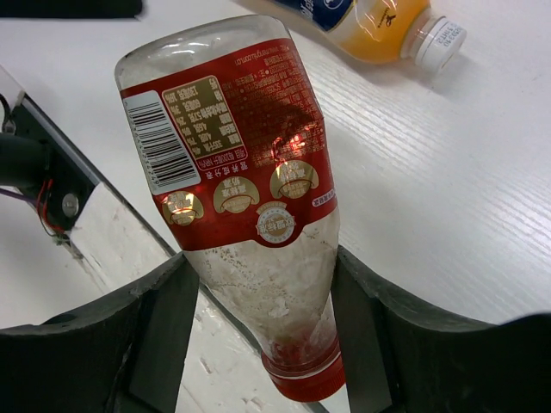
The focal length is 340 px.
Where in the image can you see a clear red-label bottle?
(242, 172)

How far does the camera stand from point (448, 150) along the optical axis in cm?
24.0

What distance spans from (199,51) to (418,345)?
0.086 m

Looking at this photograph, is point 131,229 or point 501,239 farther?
point 131,229

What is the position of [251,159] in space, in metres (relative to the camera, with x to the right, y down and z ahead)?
(-0.007, -0.015, 0.100)

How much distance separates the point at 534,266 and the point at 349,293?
0.602ft

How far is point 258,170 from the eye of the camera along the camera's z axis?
10.1 cm

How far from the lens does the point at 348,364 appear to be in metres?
0.107

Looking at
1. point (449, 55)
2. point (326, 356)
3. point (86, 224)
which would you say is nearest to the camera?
point (326, 356)

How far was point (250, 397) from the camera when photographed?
0.302m

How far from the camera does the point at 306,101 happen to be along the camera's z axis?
10.0 cm

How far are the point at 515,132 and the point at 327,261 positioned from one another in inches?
7.38

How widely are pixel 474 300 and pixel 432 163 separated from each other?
0.100 metres

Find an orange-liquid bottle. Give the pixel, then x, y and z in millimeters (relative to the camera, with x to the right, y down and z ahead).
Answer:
[370, 17], at (59, -121, 213)

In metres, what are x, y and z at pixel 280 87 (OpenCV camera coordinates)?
(0.001, -0.035, 0.096)

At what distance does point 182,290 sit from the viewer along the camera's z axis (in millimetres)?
116

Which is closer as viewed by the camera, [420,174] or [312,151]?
[312,151]

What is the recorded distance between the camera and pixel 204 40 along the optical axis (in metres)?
0.091

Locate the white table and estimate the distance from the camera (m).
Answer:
(456, 190), 0.237 m

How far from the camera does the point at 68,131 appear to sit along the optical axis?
0.421m
